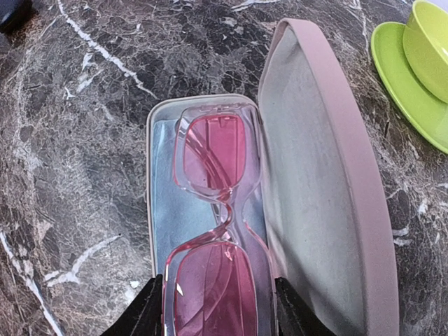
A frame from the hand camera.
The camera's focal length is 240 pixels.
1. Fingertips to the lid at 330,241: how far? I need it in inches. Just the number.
2.0
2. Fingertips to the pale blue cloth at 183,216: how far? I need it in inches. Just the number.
1.8
